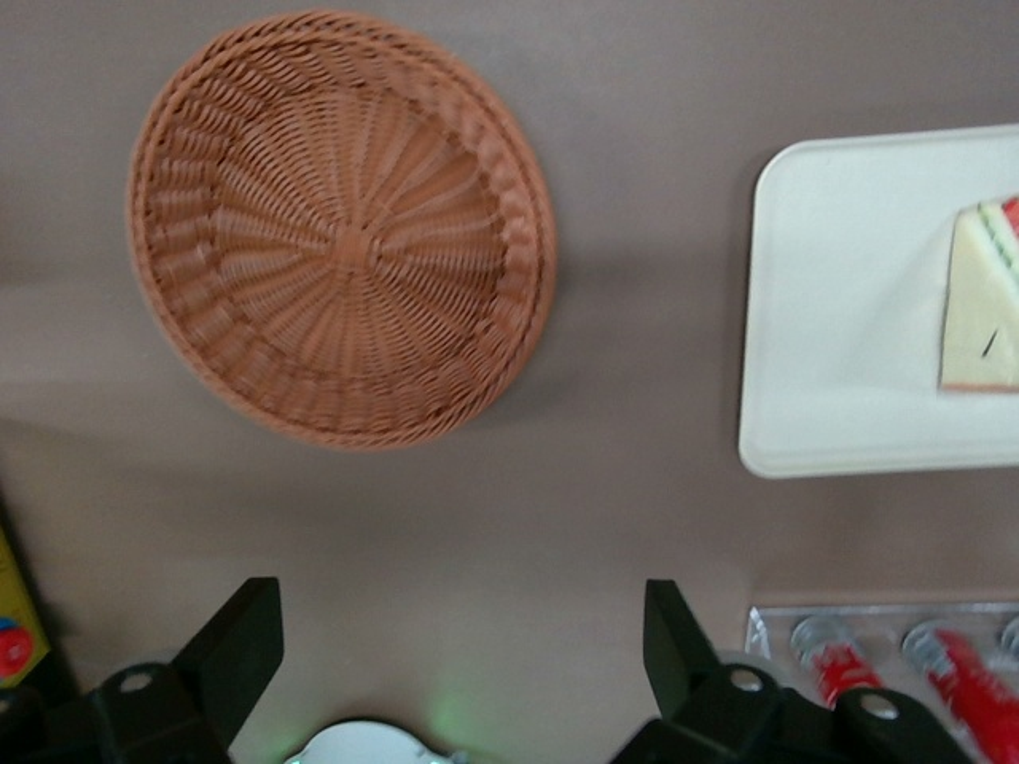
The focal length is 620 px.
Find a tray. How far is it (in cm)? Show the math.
Pixel: (830, 319)
Edges: (878, 137), (878, 471)
Size in the image = 471 - 137 = 334 px
Actual size ≈ 27.1 cm
Distance from the camera = focal length · actual size / size in the image = 620 · 27.1 / 334 = 50.3 cm
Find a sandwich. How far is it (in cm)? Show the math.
Pixel: (978, 303)
Edges: (979, 206), (979, 390)
Size in the image = 390 - 206 = 184 px
Actual size ≈ 14.8 cm
Distance from the camera = focal length · actual size / size in the image = 620 · 14.8 / 184 = 49.9 cm
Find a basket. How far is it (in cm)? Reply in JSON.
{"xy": [344, 231], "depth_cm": 45.4}
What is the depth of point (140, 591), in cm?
60.3
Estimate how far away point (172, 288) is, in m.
0.442
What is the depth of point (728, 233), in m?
0.460
